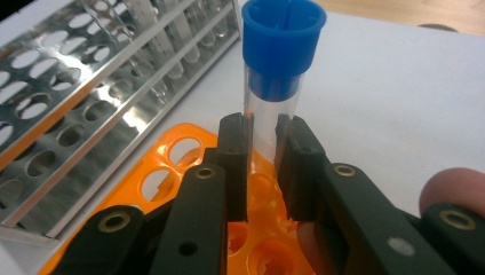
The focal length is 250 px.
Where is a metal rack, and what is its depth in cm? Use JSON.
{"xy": [100, 65], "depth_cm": 15.1}
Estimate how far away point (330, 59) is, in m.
0.23
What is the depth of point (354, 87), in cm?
20.6
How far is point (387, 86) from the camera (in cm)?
20.1
